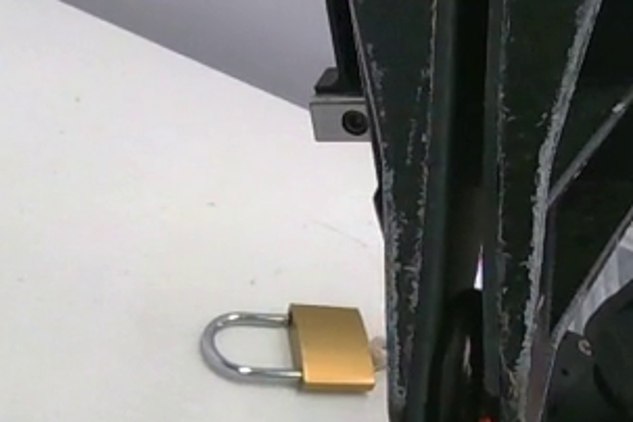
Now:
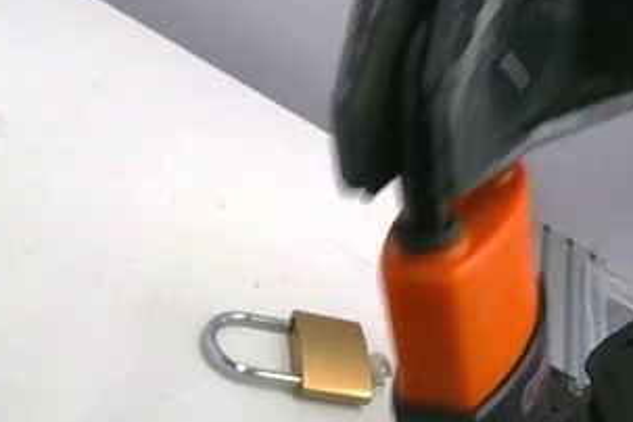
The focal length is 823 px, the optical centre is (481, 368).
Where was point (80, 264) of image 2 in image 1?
[75, 284]
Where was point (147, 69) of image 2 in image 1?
[126, 73]
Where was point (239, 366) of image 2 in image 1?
[240, 368]
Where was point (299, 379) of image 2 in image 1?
[300, 373]
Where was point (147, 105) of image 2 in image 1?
[129, 111]
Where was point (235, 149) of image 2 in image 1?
[221, 144]
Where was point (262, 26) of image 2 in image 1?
[237, 11]
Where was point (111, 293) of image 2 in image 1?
[108, 309]
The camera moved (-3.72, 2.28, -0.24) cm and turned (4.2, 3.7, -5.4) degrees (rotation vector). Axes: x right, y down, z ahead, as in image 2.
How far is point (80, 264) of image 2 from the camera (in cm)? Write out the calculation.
Same point in image 1: (75, 284)
Lens distortion: small
Corrected for the turn = (75, 284) rotated by (-4.2, -3.7, 5.4) degrees = (17, 301)
Disparity in x = 17 − 80 = -63 px
Pixels from centre = 17 − 481 = -464 px
Depth = (focal length × move right − pixels from centre × move ahead) ÷ disparity = (823 × (-3.72) − (-464) × (-0.24)) ÷ (-63) = (-3061.56 − 111.36) ÷ (-63) = -3172.92 ÷ (-63) = 50.4 cm
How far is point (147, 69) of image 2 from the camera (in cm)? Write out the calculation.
Same point in image 1: (126, 73)
Lens distortion: small
Corrected for the turn = (126, 73) rotated by (-4.2, -3.7, 5.4) degrees = (98, 98)
Disparity in x = 98 − 147 = -49 px
Pixels from centre = 98 − 481 = -383 px
Depth = (focal length × move right − pixels from centre × move ahead) ÷ disparity = (823 × (-3.72) − (-383) × (-0.24)) ÷ (-49) = (-3061.56 − 91.92) ÷ (-49) = -3153.48 ÷ (-49) = 64.4 cm
